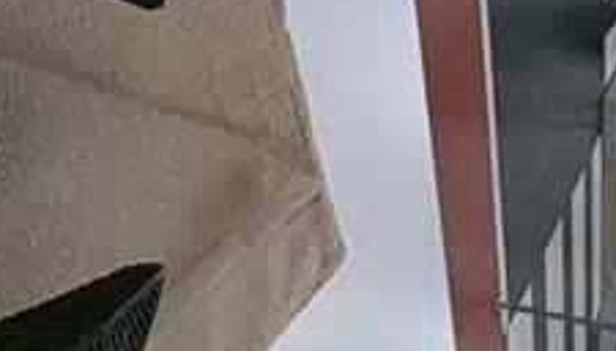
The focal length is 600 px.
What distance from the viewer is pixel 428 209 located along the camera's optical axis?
1.918 ft

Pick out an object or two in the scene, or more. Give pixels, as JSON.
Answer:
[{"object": "towel", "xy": [83, 138]}]

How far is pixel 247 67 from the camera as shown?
352 millimetres

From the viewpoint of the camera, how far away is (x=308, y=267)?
1.357 ft

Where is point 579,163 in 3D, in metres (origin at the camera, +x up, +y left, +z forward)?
(0.108, -2.554, 5.297)

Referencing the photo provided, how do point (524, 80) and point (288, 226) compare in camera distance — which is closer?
point (288, 226)

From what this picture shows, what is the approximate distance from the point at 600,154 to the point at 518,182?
3.06m

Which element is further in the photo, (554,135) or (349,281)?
(554,135)

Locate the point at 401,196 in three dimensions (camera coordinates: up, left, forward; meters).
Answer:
(-0.019, -0.087, 0.539)

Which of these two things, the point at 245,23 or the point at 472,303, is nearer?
the point at 245,23

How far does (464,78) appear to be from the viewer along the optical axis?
2.75 m

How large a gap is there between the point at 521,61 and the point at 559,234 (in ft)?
6.17

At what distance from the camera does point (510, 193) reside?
11.667 ft

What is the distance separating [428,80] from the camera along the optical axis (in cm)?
243.1

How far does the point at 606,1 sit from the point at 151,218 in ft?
22.07

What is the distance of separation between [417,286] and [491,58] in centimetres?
271.3

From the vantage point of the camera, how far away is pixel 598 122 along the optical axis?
19.718 feet

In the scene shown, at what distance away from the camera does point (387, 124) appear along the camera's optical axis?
1.668 ft
